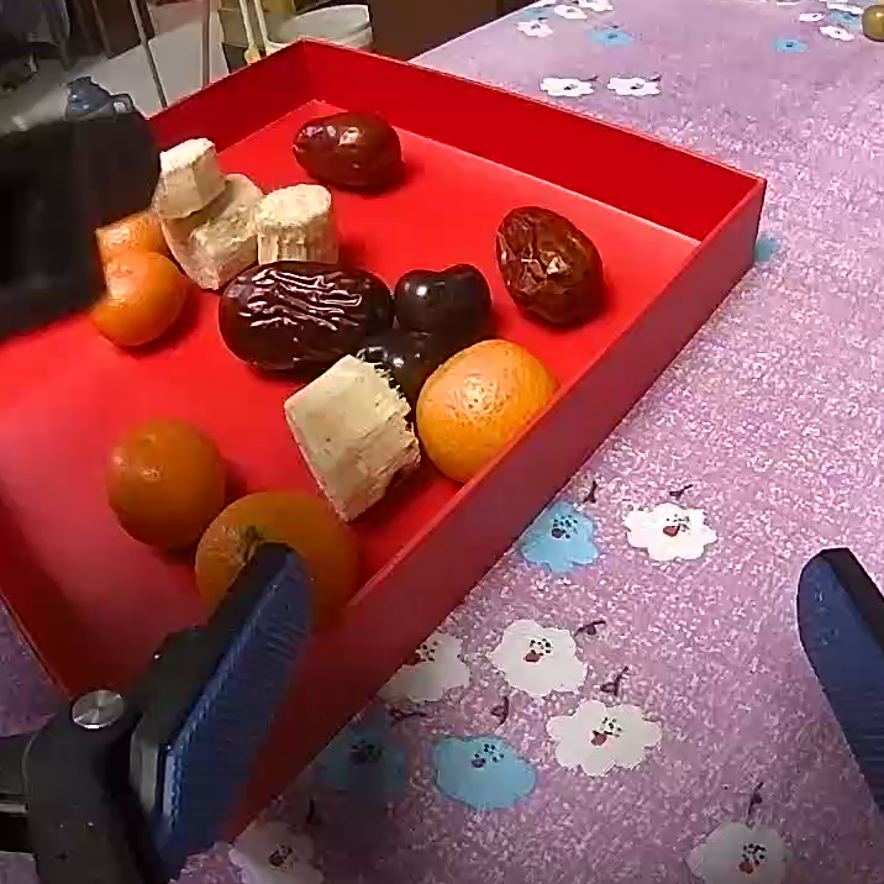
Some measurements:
Q1. Working right-to-left across the frame, which of the beige chunk located at [291, 220] and the small orange located at [490, 387] gets handled last, the small orange located at [490, 387] or the beige chunk located at [291, 220]?
A1. The beige chunk.

Q2. A crop window is centered on the beige chunk located at [291, 220]. To re-center it on the small orange located at [490, 387], which way should it slide, left or right?
A2. Right.

